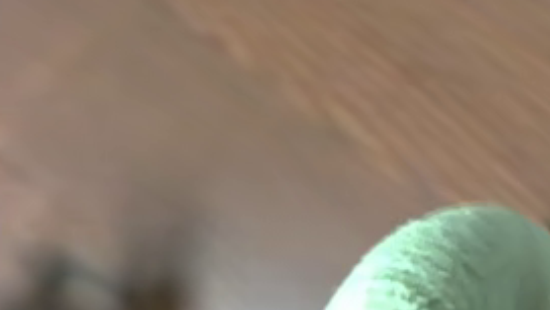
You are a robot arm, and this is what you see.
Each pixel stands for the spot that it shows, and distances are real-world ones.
From the spot at pixel (269, 191) to the spot at pixel (334, 100) it is 8.3 cm.
From the lens, the spot at pixel (431, 130) is about 45.7 cm away.
The camera sees the spot at pixel (334, 100) at a depth of 49.3 cm.
The spot at pixel (61, 250) sits 52.1 cm from the camera.
The distance between the camera and the spot at pixel (120, 306) comes out to 48.5 cm.
